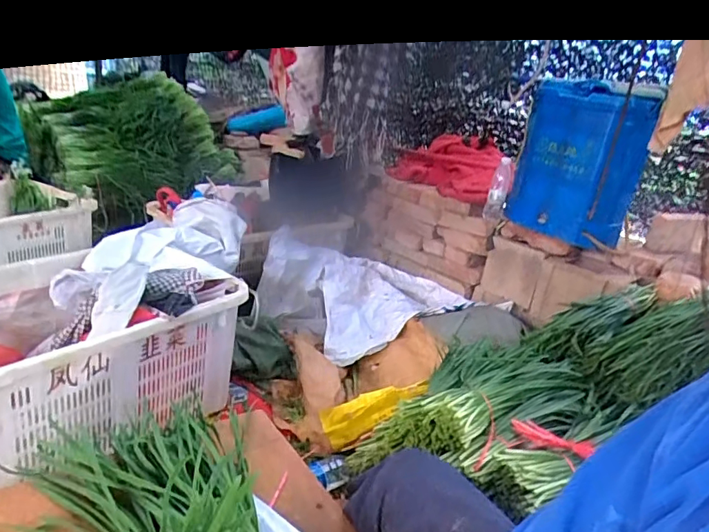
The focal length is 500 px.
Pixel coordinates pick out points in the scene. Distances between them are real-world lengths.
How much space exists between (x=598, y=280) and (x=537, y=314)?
0.199 m

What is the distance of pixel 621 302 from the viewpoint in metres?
1.259

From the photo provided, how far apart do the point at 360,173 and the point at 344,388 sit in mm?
902

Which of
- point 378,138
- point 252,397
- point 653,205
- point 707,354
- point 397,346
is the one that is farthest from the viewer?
point 378,138

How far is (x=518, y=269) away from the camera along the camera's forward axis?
1.571 metres

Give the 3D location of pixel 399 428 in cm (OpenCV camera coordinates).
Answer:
(8.0, 28.8, 89.0)

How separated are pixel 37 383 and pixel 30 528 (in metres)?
0.304

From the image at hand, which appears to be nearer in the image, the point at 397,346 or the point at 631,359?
the point at 631,359

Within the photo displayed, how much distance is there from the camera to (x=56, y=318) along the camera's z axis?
1.287 metres

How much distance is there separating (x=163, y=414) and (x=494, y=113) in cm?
161.0

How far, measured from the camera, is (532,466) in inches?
29.60

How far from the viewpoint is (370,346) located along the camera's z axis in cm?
156.2

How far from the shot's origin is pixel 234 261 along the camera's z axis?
5.317ft

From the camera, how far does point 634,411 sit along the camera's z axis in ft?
3.096

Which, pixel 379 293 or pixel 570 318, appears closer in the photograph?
pixel 570 318

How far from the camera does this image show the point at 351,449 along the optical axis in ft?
3.387

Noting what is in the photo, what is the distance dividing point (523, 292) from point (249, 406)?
885mm

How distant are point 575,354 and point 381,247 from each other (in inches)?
46.75

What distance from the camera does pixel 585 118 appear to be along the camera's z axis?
4.829ft

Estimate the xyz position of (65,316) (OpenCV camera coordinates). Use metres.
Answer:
(-0.725, 0.127, 1.264)

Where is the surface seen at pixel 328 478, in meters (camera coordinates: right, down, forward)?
(-0.056, 0.462, 1.093)

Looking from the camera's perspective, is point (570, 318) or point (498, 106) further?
point (498, 106)

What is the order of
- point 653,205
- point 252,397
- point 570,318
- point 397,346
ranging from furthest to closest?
point 653,205 > point 397,346 > point 252,397 > point 570,318
